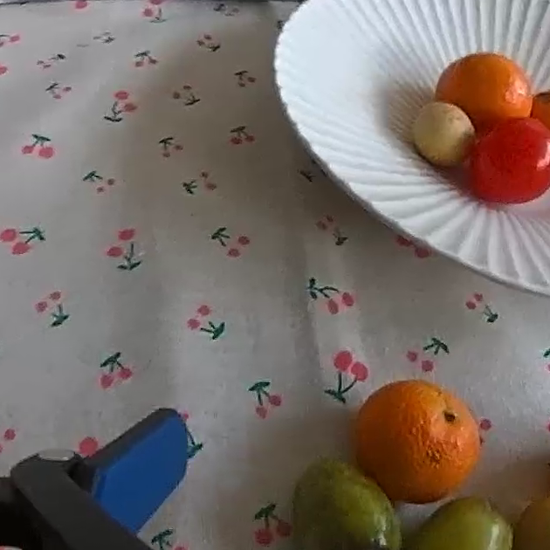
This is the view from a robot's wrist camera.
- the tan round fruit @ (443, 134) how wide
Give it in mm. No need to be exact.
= 25
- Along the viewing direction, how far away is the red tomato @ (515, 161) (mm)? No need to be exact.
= 253
